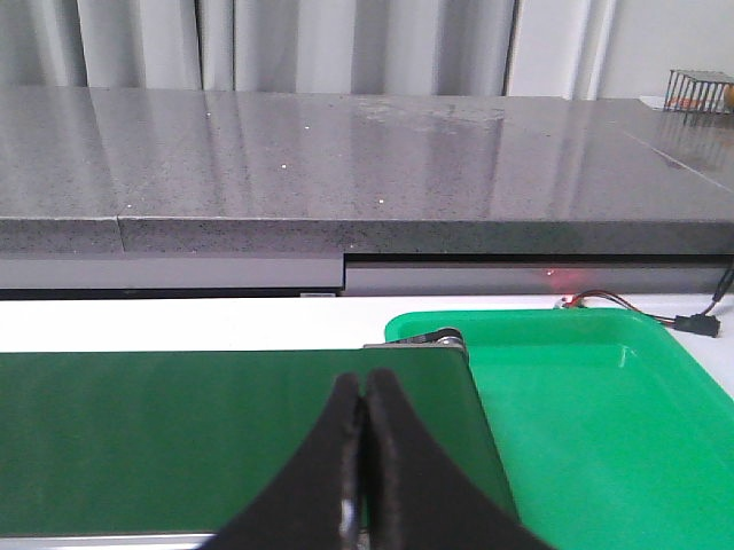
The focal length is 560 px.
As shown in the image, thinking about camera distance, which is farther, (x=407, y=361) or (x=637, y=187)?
(x=637, y=187)

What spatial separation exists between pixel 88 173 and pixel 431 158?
423 millimetres

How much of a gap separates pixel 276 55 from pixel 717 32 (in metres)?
0.851

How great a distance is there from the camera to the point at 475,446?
338 mm

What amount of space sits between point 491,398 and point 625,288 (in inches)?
10.05

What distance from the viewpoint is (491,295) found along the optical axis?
0.630m

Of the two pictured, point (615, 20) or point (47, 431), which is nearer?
point (47, 431)

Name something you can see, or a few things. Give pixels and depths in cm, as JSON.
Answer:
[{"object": "green tray", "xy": [596, 400], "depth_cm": 47.6}]

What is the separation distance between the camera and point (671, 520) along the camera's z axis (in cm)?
37.1

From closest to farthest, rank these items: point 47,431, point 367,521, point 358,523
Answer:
point 358,523 < point 367,521 < point 47,431

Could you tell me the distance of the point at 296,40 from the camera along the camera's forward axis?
108.0 centimetres

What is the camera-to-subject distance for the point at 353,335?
1.803 ft

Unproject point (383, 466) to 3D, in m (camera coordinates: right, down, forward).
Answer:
(0.003, 0.028, 0.078)

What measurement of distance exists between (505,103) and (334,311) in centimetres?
66.9

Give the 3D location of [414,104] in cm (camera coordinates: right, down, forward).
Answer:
(9.4, -28.7, 103.5)

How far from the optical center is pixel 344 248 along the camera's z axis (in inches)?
22.97

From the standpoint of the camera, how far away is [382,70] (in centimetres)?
111.3

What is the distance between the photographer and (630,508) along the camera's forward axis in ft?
1.246
